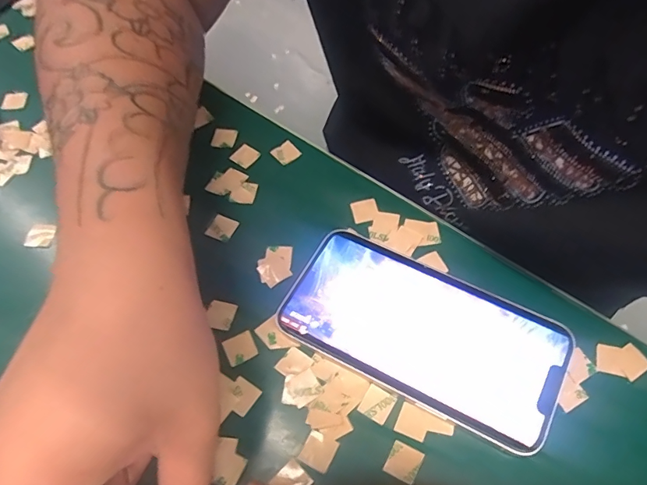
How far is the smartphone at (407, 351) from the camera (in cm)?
23.1
